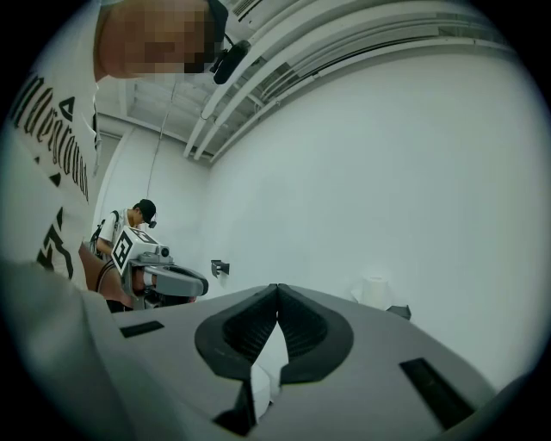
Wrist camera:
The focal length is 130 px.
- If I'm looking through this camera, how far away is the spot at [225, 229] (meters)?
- 1.166 m or so.
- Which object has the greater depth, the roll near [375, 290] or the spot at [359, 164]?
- The spot at [359, 164] is farther.
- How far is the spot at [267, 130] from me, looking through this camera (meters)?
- The depth is 1.043 m.
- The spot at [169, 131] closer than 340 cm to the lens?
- Yes
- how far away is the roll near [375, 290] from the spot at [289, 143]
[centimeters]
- approx 92.5 cm
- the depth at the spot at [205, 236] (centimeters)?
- Roughly 152.2 cm from the viewpoint.
